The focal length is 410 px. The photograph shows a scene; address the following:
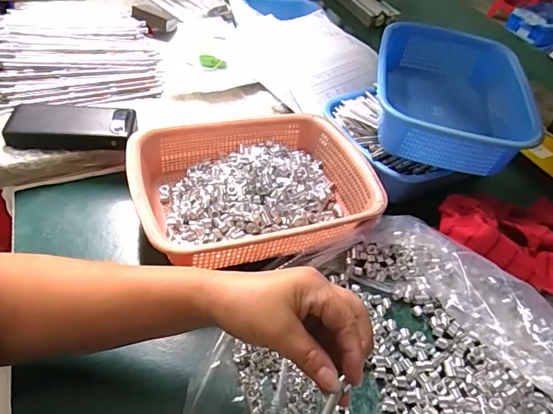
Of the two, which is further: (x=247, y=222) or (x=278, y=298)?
(x=247, y=222)

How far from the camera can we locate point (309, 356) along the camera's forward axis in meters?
0.298

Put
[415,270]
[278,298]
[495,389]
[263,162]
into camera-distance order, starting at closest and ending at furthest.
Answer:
[278,298] → [495,389] → [415,270] → [263,162]

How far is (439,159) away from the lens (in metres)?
0.532

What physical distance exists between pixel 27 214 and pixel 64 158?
8.3cm

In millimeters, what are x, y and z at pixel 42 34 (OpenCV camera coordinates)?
(-380, -282, 669)

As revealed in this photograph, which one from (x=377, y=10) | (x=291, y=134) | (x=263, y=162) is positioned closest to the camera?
(x=263, y=162)

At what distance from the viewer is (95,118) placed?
552mm

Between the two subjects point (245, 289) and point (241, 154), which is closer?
point (245, 289)

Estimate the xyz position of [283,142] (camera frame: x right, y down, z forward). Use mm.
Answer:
(11, -98, 617)

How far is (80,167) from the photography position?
54.7 cm

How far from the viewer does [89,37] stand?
69.2cm

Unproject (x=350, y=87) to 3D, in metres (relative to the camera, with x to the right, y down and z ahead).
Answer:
(0.132, -0.215, 0.735)

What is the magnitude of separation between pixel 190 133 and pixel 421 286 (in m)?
0.353

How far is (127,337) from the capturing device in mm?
342

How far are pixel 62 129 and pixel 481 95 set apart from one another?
2.072 ft

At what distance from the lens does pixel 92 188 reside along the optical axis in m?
0.550

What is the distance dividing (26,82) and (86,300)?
434 mm

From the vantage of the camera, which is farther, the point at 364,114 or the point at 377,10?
the point at 377,10

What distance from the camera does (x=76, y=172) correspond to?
54.9cm

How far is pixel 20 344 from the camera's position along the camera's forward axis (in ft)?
1.078

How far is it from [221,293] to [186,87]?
1.719 ft

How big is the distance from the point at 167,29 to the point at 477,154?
647 millimetres
